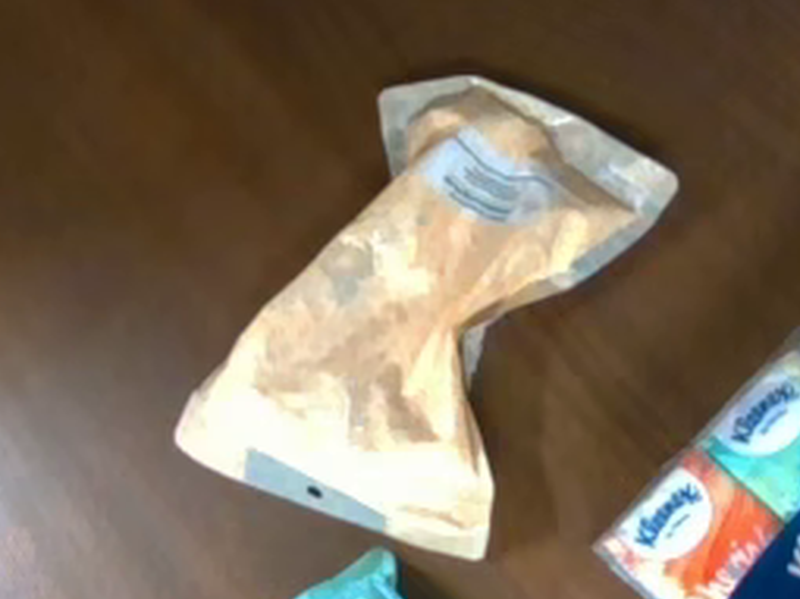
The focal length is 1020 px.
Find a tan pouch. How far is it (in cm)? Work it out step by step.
Location: (324, 418)
Edge pixels: (319, 510), (535, 99)
Size in the image = √((535 − 319)² + (510 − 99)²) = 464 px
Actual size ≈ 21.5 cm
Distance = focal length × actual size ÷ size in the image = 1020 × 21.5 ÷ 464 = 47.3 cm
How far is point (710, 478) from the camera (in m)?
0.379
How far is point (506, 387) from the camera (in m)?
0.458
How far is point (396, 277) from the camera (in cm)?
45.6
